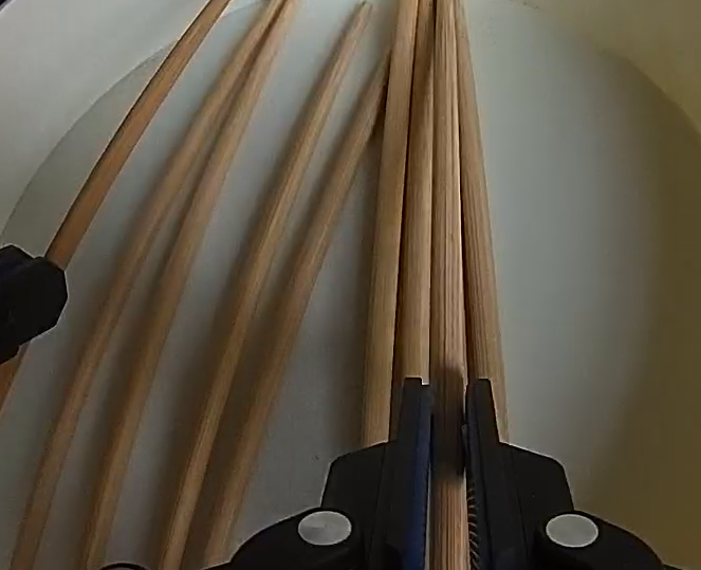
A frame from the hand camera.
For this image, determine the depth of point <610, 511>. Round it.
~14 cm
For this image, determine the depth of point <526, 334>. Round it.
~16 cm
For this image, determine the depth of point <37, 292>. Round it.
~15 cm
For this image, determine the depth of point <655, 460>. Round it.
~14 cm
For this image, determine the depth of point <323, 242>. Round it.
~18 cm
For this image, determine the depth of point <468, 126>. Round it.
~18 cm
